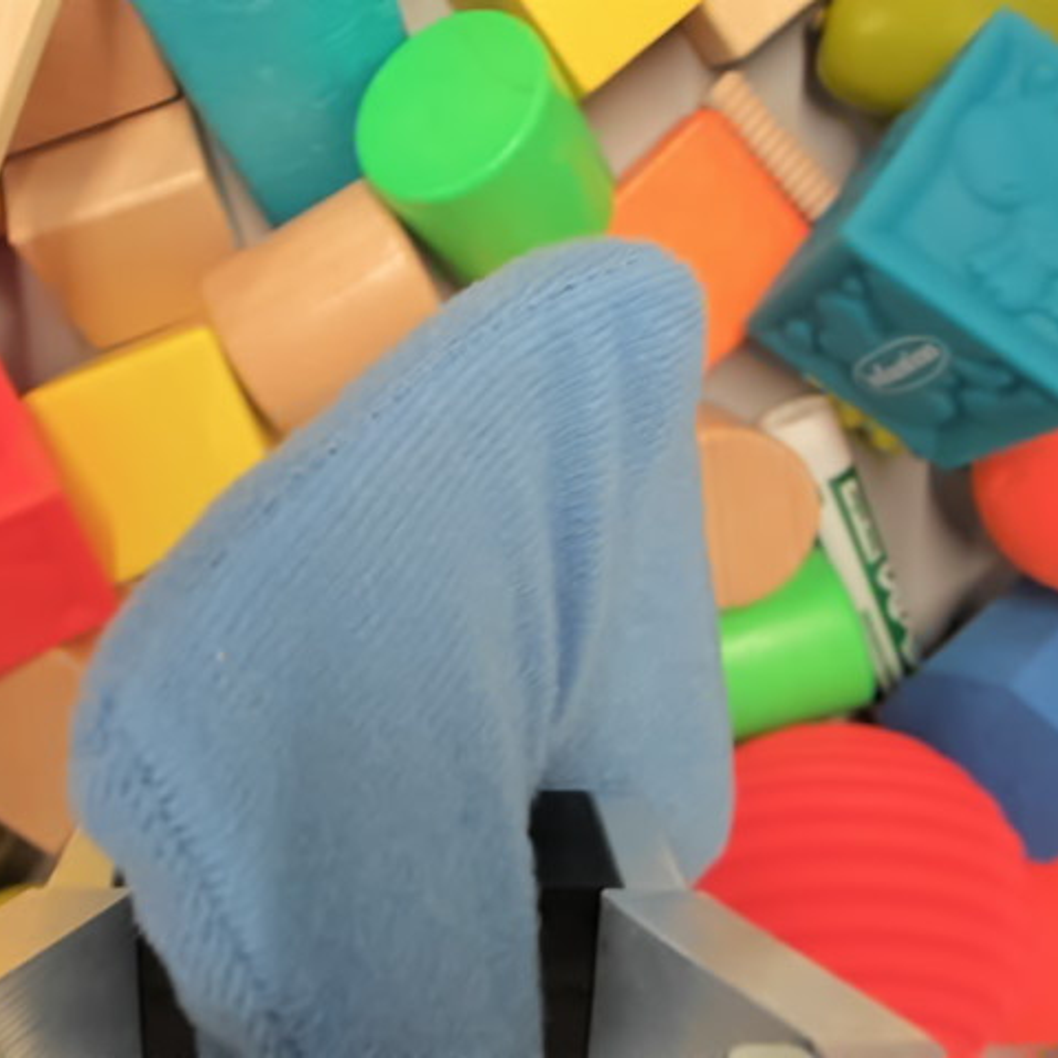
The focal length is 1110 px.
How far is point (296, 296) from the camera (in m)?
0.234
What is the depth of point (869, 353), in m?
0.222
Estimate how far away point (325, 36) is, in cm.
22.5
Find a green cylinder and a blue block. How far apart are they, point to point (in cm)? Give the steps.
Green cylinder: at (477, 144), depth ~ 21.6 cm
Blue block: at (942, 296), depth ~ 19.5 cm
Gap in the image plane ~ 8.6 cm
Depth gap = 21.6 - 19.5 = 2.1 cm
Total distance = sqrt(gap in the image plane**2 + depth gap**2) = sqrt(8.6**2 + 2.1**2) = 8.9 cm
